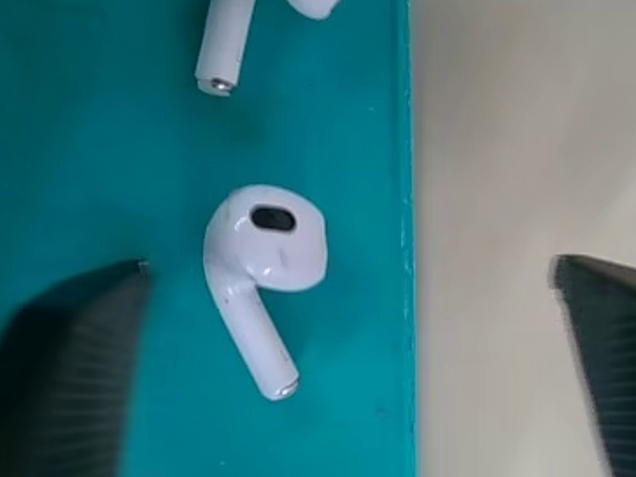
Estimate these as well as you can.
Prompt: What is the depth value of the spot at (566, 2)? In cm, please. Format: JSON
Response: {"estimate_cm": 13.1}

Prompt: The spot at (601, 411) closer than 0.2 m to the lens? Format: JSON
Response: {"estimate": true}

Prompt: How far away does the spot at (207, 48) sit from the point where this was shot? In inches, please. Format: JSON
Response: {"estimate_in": 4.4}

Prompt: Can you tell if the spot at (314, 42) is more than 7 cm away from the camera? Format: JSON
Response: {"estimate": true}

